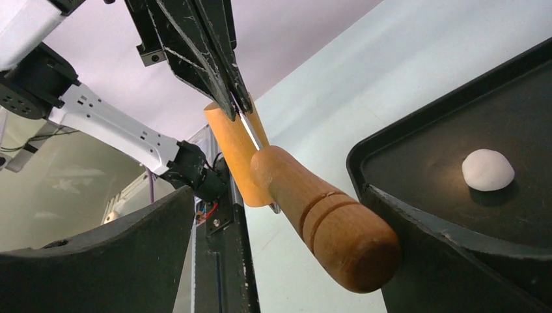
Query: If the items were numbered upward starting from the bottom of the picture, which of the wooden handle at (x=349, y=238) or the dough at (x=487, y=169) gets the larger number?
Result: the dough
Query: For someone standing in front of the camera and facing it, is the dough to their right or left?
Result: left
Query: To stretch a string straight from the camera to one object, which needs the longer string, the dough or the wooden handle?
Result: the dough
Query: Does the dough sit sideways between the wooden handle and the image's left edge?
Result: no
